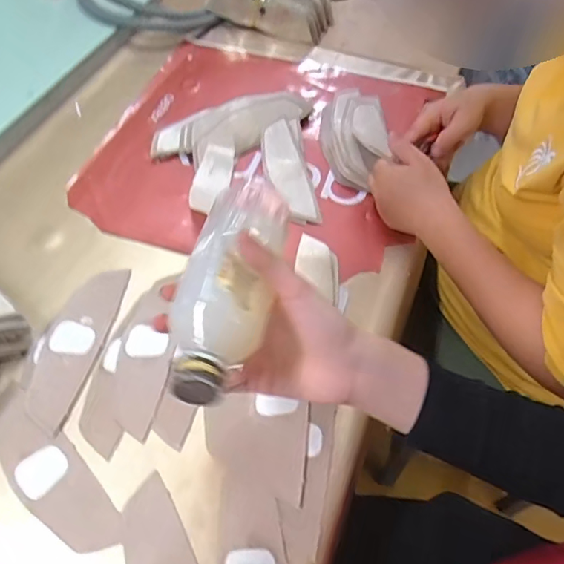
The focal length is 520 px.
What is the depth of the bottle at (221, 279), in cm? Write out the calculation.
Endpoints: (258, 176), (193, 404)
Physical span ≈ 15.9 cm
Span in pixels = √((258 − 193)² + (404 − 176)²) = 237 px
Depth = focal length × physical span ÷ span in pixels = 520 × 15.9 ÷ 237 = 34.9 cm
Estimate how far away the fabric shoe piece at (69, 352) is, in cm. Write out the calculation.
Endpoints: (123, 269), (41, 428)
Physical span ≈ 17.5 cm
Span in pixels = √((123 − 41)² + (428 − 269)²) = 179 px
Depth = focal length × physical span ÷ span in pixels = 520 × 17.5 ÷ 179 = 50.8 cm
